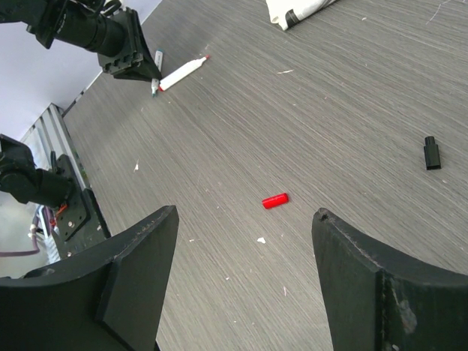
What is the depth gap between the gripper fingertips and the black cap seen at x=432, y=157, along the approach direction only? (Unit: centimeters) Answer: Estimated 13.4 cm.
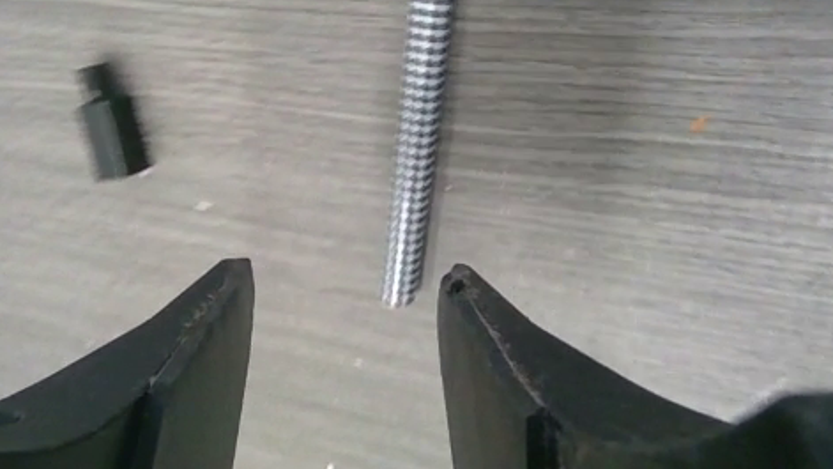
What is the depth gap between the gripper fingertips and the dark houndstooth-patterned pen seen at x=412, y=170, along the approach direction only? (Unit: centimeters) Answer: Estimated 4.2 cm.
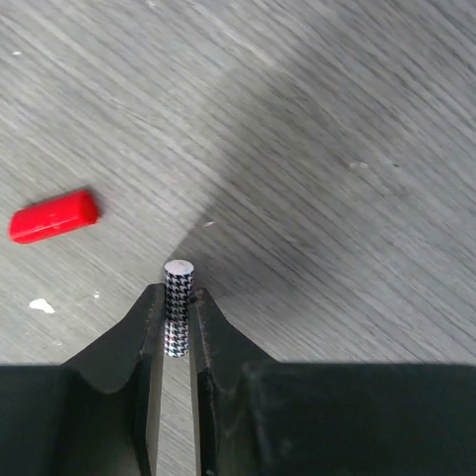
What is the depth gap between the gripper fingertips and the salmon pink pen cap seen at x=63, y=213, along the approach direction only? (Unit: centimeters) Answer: Estimated 1.7 cm.
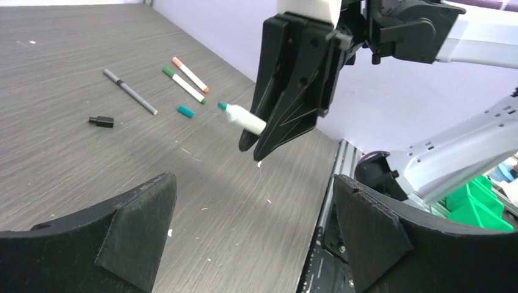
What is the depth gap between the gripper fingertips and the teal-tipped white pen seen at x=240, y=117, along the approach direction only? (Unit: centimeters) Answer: Estimated 6.5 cm.
